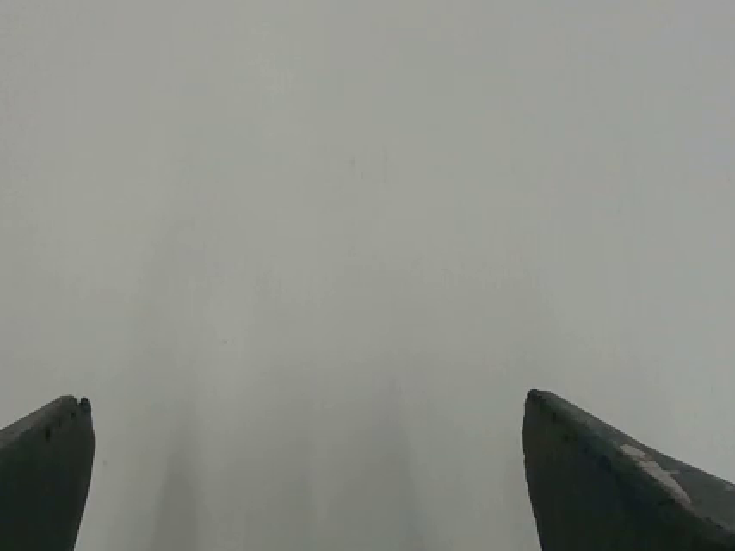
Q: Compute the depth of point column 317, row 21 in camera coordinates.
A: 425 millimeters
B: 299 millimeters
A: B
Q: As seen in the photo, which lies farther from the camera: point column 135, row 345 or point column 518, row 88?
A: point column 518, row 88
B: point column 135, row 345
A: A
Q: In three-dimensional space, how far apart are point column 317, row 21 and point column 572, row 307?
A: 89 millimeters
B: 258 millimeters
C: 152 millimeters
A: C
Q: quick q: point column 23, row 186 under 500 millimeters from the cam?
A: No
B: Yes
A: B
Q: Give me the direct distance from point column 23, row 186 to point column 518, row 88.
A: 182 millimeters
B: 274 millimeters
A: A
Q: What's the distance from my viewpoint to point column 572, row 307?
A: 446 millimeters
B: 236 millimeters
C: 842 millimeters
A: B
